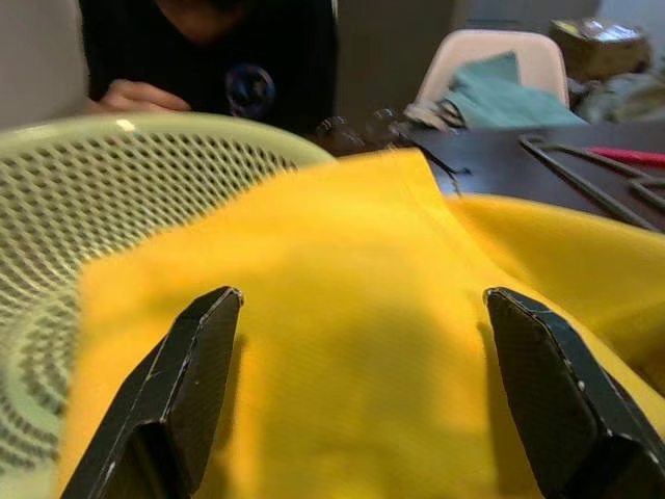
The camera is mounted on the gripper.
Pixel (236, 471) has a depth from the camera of one hundred one millimetres.
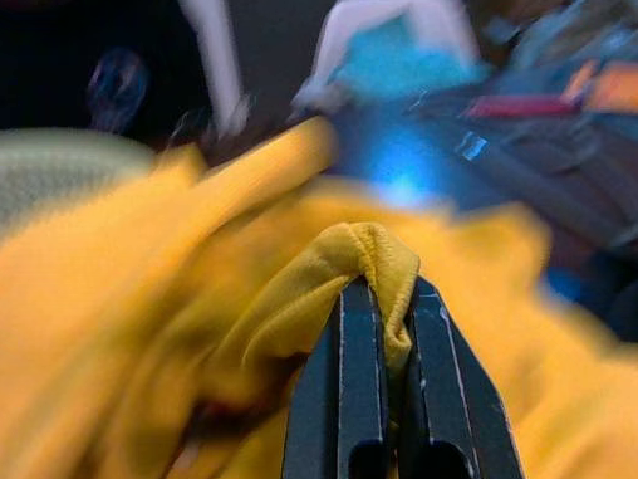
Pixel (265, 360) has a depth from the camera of one hundred eighteen millimetres.
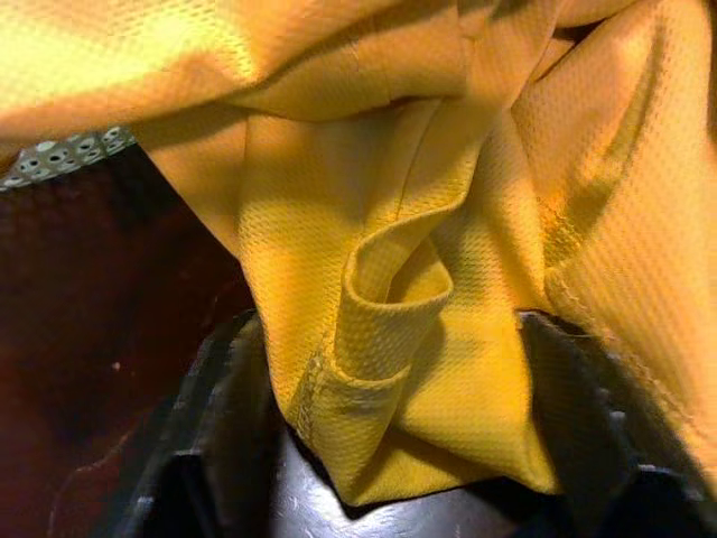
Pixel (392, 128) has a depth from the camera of ninety-six millimetres.
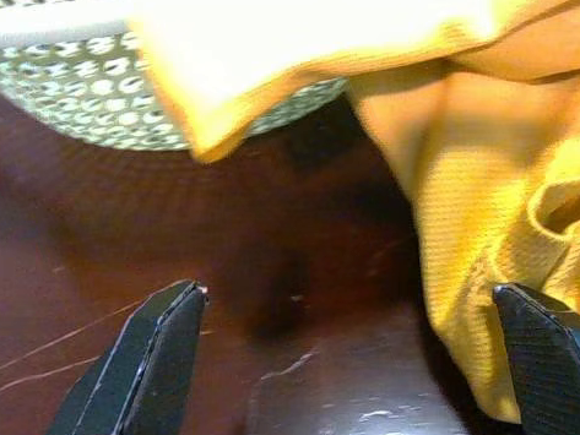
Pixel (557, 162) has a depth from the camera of one hundred twelve millimetres.
